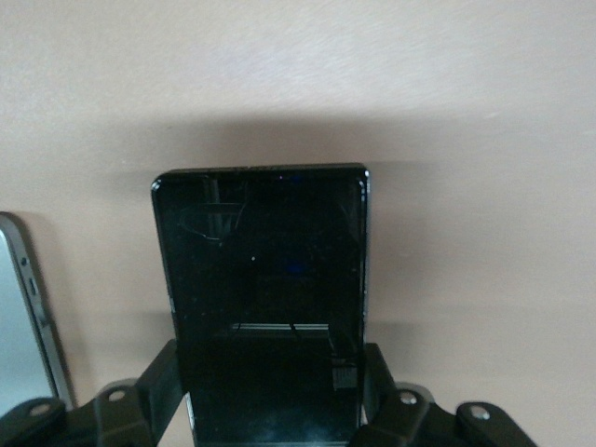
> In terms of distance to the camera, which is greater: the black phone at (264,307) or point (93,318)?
point (93,318)
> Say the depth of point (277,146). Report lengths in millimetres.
138 mm
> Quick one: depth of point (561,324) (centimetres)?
15.3 cm
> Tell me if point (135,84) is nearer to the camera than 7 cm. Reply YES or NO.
NO
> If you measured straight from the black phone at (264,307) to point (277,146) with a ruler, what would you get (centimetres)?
6.0 cm
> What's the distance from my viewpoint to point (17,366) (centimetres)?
16.7 cm
